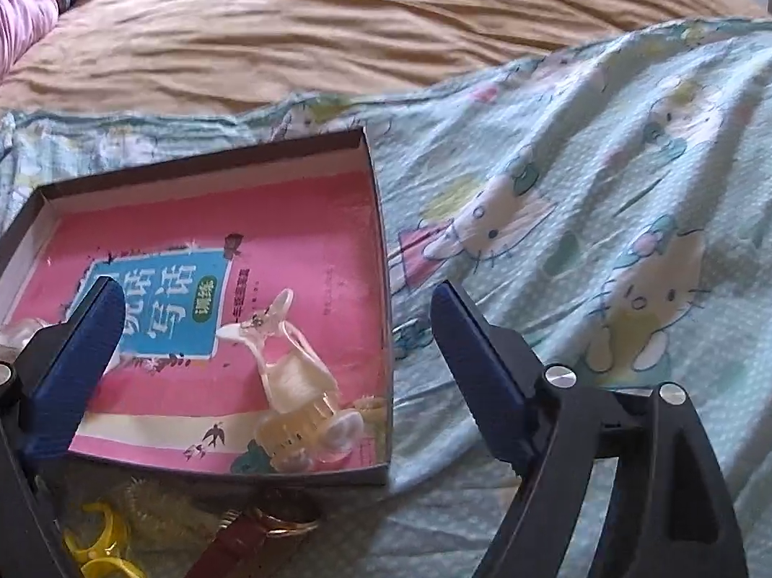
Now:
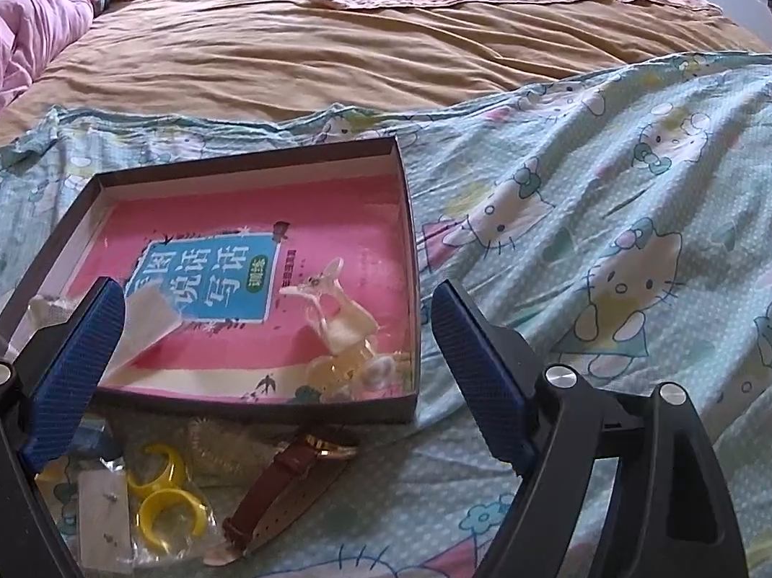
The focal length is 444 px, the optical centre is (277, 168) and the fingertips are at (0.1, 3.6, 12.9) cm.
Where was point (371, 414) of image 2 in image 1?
[334, 480]
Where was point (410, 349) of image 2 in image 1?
[384, 393]
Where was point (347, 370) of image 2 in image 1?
[299, 432]
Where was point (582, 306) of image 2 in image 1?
[595, 330]
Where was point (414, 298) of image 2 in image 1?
[387, 327]
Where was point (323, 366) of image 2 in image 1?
[275, 422]
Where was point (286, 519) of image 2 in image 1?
out of view
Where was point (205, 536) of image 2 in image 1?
out of view
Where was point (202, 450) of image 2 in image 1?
[142, 512]
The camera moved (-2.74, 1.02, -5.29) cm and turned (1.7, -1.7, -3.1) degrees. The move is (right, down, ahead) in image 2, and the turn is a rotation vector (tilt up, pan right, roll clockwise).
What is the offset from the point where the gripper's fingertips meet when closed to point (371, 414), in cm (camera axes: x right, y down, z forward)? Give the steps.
Match in image 1: (334, 480)
Lens distortion: too large to triangulate
Depth by eye ≈ 19.7 cm
Right of the camera ≈ 4.8 cm
Down from the camera ≈ 12.5 cm
From the fingertips = (right, down, depth) - fingertips = (4.8, 12.5, 19.7) - (0.1, 3.6, 12.9) = (4.7, 8.9, 6.8) cm
Between the fingers? no
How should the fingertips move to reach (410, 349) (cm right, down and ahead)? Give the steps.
Match in image 1: (384, 393)
Lens distortion: too large to triangulate
Depth by eye ≈ 22.9 cm
Right of the camera ≈ 7.6 cm
Down from the camera ≈ 10.2 cm
From the fingertips = (right, down, depth) - fingertips = (7.6, 10.2, 22.9) - (0.1, 3.6, 12.9) = (7.5, 6.6, 10.0) cm
Between the fingers? no
